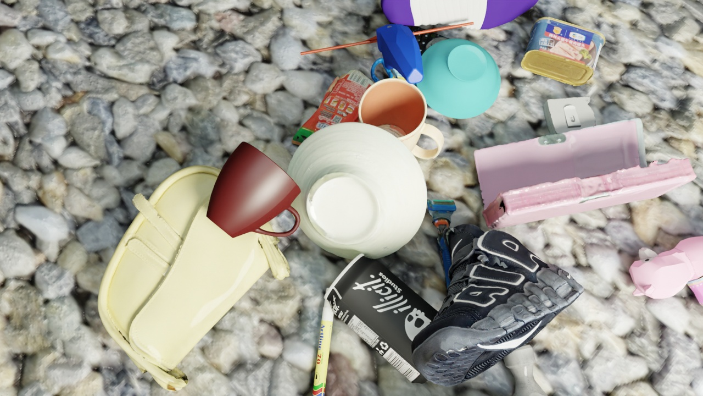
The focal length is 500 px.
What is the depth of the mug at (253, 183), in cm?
56.6
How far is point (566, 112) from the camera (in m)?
0.684
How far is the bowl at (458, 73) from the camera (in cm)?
69.1
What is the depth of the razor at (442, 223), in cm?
63.7
